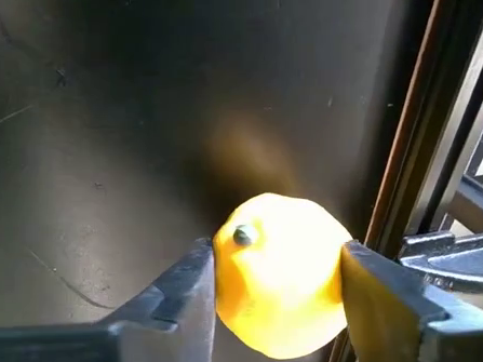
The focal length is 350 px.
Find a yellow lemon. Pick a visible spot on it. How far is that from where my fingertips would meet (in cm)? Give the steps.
Where the fingertips would meet: at (286, 255), depth ≈ 10.9 cm
Yellow lemon: at (281, 238), depth ≈ 9.9 cm
Ahead = object depth − fingertip depth = 9.9 − 10.9 = -1.0 cm
Right of the fingertips ≈ -0.3 cm
Down from the fingertips ≈ -0.6 cm
Total distance = √(ahead² + right² + down²) = √((-1.0)² + (-0.3)² + (-0.6)²) = 1.2 cm
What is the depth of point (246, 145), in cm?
12.1
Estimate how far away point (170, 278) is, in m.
0.077
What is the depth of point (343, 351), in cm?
21.1
